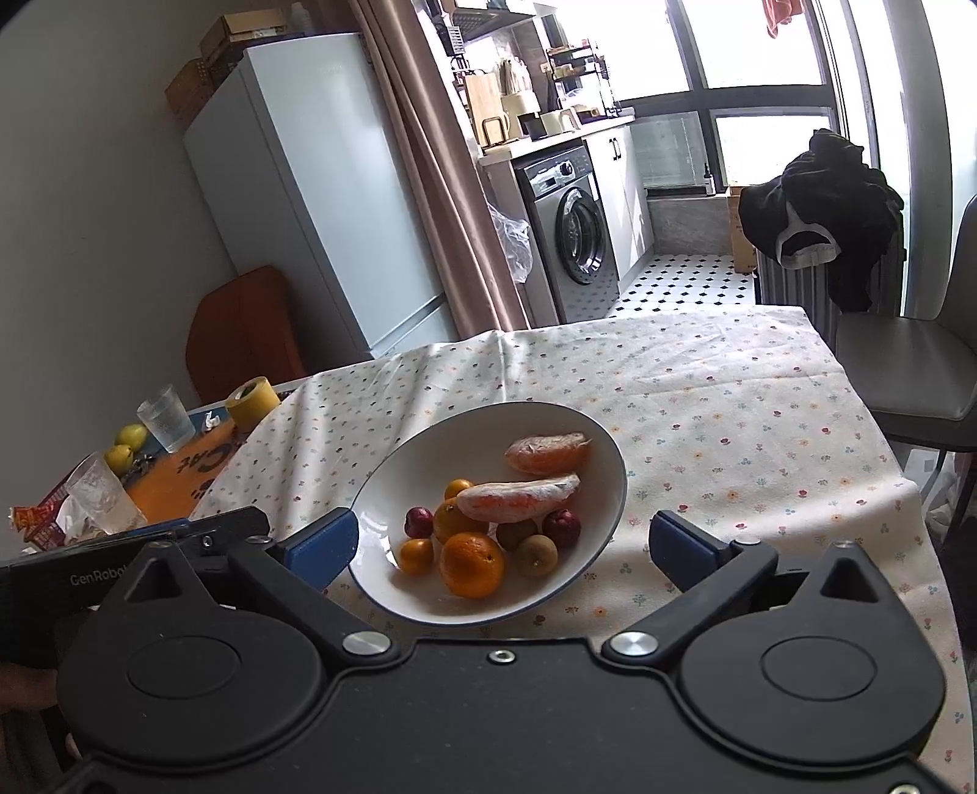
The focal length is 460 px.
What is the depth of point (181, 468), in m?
0.58
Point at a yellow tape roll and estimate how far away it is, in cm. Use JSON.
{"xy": [252, 400], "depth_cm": 58.5}
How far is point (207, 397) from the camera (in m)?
1.18
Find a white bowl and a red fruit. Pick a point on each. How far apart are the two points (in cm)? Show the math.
White bowl: at (466, 444), depth ~ 38.3 cm
Red fruit: at (561, 524), depth ~ 28.1 cm
Difference across the image ~ 8.0 cm
Depth difference = 38.3 - 28.1 = 10.2 cm
Straight-line distance = sqrt(difference across the image**2 + depth difference**2) = sqrt(8.0**2 + 10.2**2) = 13.0 cm
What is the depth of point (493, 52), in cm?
209.3
